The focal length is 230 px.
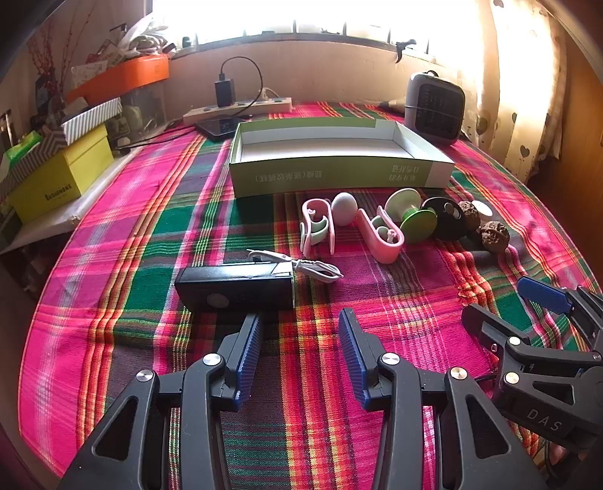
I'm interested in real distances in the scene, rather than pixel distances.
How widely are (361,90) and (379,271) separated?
2.144 ft

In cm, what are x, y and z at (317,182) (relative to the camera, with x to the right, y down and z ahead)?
(1.5, -6.8, 20.6)

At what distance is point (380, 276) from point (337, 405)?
0.09m

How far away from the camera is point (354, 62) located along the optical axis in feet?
1.57

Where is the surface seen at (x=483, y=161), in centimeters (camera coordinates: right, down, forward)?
(37.2, -19.4, 33.5)

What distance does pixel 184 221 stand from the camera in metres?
0.19

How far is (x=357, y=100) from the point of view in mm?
571

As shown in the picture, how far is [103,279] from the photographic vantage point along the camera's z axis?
143 mm

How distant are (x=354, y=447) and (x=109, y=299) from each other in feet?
0.62

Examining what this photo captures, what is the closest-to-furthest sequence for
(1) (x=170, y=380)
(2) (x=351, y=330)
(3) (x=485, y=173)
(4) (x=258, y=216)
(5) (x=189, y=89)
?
(1) (x=170, y=380) < (2) (x=351, y=330) < (4) (x=258, y=216) < (3) (x=485, y=173) < (5) (x=189, y=89)

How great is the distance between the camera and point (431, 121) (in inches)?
12.53

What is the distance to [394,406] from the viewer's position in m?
0.05

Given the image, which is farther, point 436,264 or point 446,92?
point 446,92

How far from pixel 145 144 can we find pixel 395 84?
702 millimetres

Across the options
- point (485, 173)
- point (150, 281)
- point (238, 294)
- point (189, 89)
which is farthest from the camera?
point (189, 89)

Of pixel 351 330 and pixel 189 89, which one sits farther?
pixel 189 89

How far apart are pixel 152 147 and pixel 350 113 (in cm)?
43.8

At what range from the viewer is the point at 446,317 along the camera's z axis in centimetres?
12.4

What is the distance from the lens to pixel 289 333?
122 mm

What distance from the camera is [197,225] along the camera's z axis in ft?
0.60

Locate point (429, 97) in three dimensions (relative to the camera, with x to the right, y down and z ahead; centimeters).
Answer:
(22.4, -27.8, 28.8)

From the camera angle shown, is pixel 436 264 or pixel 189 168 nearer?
pixel 436 264

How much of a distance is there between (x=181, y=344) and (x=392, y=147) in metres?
0.35
